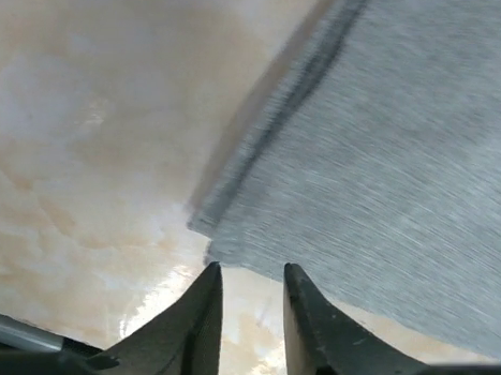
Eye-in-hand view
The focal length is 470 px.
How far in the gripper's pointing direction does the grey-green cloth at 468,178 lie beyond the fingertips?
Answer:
About 0.046 m along the axis.
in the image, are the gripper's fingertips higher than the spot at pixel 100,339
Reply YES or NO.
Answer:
YES.
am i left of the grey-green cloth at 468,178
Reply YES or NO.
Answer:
YES
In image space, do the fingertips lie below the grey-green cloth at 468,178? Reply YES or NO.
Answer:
YES.
